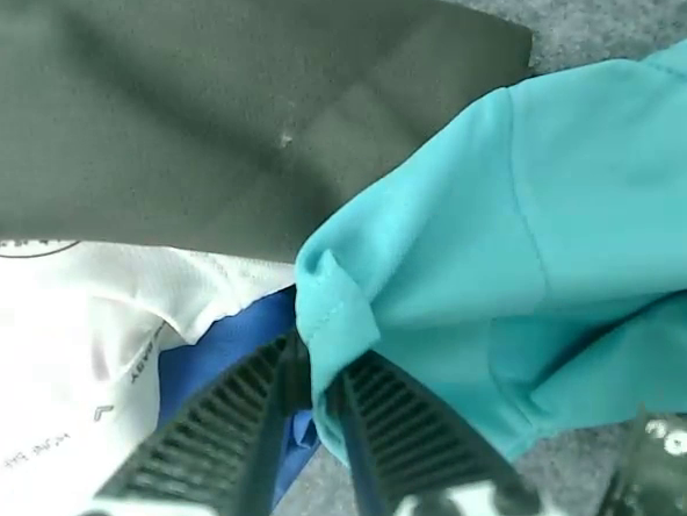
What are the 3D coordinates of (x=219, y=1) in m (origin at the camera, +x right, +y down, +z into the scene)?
(-0.030, -0.062, 0.128)

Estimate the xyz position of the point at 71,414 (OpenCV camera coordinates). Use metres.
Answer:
(-0.071, 0.041, 0.137)

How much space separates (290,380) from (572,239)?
0.09 m

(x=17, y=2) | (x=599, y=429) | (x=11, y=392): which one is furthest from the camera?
(x=599, y=429)

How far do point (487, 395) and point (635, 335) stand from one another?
0.160 feet

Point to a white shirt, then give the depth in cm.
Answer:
(58, 335), 13.2 cm

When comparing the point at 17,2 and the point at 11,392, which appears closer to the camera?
the point at 17,2

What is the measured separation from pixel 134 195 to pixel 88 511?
0.07 meters

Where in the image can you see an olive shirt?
(210, 113)

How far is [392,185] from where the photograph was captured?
136 millimetres

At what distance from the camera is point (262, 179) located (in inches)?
5.11

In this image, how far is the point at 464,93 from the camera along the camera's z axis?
0.481 ft

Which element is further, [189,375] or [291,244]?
[189,375]

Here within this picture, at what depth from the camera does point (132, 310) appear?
138mm

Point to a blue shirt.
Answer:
(215, 374)

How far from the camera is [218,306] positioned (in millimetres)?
159

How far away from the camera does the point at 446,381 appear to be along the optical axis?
0.16 meters

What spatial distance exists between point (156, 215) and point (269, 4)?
6.0 cm

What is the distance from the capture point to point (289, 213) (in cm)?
13.3

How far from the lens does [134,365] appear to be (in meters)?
0.14
